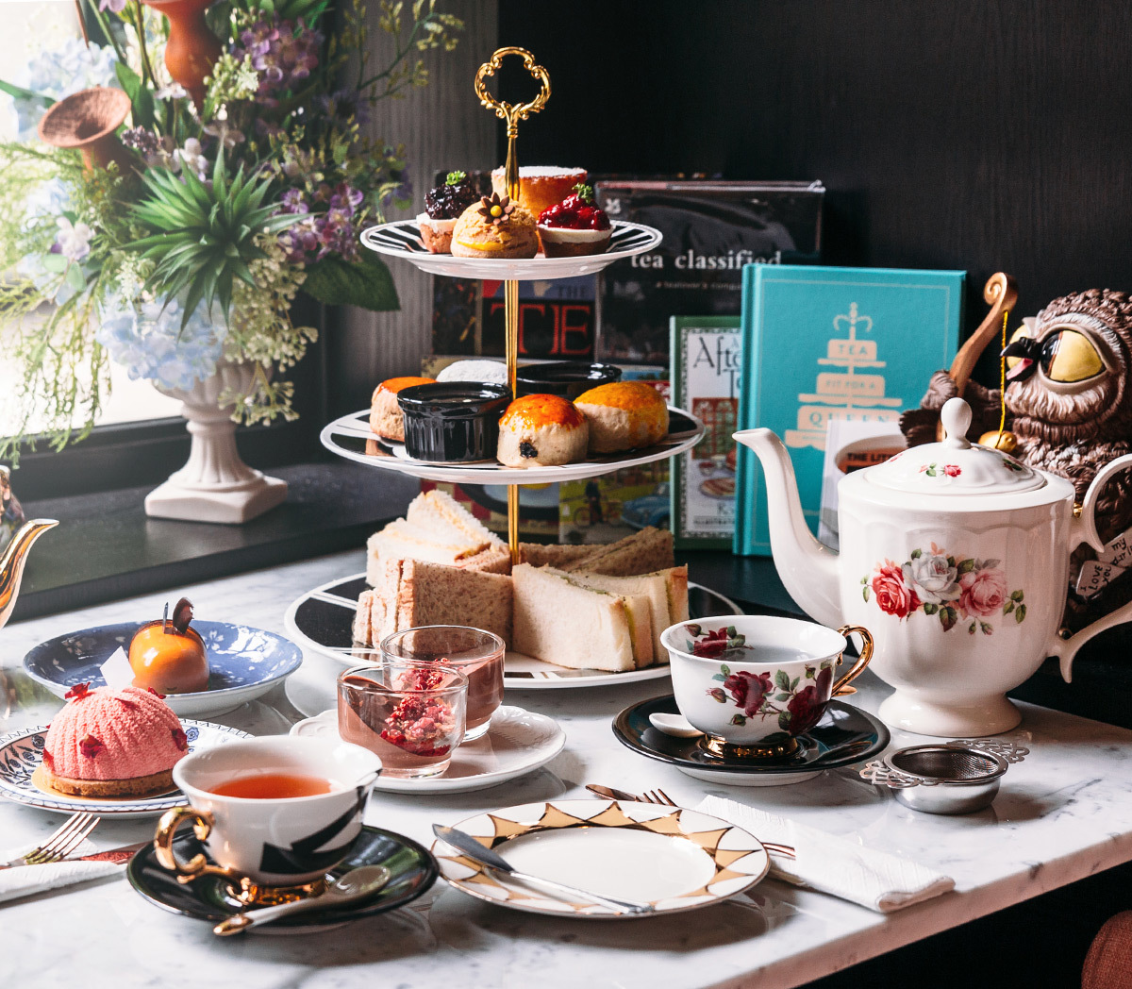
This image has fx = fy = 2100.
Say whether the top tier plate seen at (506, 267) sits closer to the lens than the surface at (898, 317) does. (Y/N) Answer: Y.
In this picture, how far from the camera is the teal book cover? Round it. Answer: 143 centimetres.
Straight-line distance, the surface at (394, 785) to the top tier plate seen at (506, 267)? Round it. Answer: 31 centimetres.
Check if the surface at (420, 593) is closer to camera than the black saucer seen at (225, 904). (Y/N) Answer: N.
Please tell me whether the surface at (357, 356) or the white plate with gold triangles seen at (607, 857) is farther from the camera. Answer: The surface at (357, 356).
